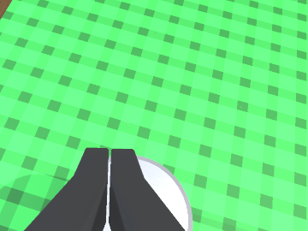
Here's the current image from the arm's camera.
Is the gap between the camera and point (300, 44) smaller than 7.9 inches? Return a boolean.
false
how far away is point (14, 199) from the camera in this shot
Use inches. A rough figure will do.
around 11 inches
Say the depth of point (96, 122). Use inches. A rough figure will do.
around 13 inches
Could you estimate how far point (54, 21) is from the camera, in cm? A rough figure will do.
around 37 centimetres
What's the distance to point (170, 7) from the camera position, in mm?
around 410 millimetres
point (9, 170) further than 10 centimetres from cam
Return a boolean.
true
